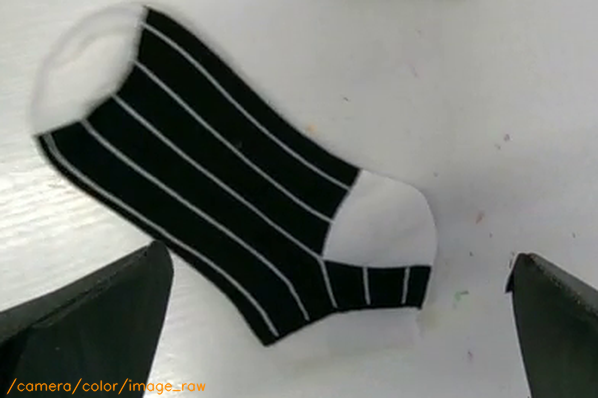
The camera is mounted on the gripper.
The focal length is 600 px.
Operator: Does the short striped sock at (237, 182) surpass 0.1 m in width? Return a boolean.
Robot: False
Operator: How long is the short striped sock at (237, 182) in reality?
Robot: A ruler laid along the short striped sock at (237, 182) would read about 0.182 m.
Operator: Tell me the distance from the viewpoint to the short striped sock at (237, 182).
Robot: Looking through the camera, the short striped sock at (237, 182) is about 0.266 m away.
